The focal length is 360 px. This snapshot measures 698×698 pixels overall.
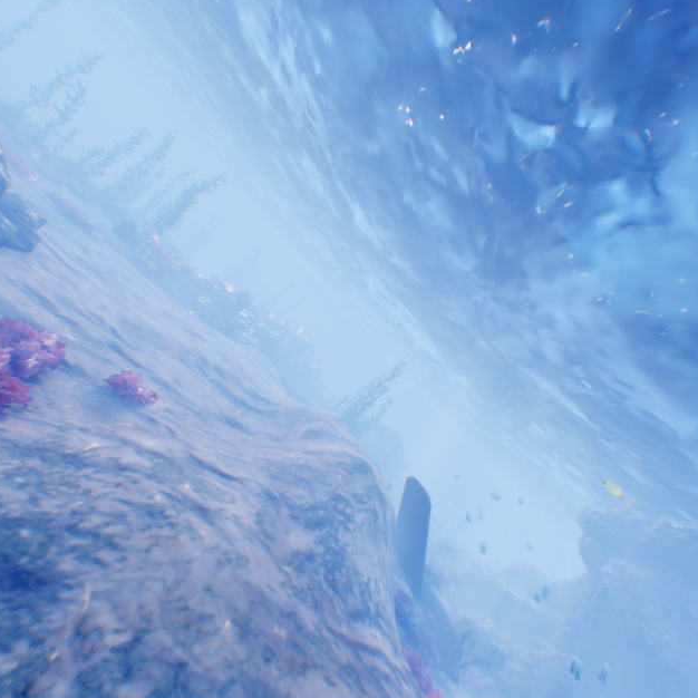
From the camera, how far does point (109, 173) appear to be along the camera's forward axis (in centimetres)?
5286

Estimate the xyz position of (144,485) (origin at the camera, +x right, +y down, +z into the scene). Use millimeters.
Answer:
(-3157, 2110, 5511)

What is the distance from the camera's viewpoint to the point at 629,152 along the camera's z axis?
26.2 ft

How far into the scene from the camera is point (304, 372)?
3629 cm

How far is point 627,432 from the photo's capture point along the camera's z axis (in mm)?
17161

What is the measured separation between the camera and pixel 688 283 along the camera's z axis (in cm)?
917

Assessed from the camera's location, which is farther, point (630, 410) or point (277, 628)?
point (630, 410)

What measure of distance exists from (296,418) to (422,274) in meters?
13.1

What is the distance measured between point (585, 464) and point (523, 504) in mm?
50599

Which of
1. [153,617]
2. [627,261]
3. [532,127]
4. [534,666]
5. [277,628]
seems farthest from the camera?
[534,666]

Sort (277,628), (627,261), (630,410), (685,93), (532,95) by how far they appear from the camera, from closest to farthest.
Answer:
(277,628) → (685,93) → (532,95) → (627,261) → (630,410)

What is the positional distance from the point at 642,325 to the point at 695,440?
6.18 meters

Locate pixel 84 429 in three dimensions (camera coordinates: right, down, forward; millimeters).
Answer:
(-4745, 1450, 6405)

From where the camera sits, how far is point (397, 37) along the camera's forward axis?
420 inches

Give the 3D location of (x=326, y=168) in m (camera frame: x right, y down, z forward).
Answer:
(-1.43, -11.29, 22.42)

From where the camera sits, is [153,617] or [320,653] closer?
[153,617]

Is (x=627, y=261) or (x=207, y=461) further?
(x=627, y=261)

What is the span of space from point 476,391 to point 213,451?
2940 cm

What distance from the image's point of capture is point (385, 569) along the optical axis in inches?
343

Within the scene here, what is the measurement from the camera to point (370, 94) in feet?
44.6

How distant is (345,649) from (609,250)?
11692mm

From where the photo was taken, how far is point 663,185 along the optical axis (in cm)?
793

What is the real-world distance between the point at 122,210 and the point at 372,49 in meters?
26.9
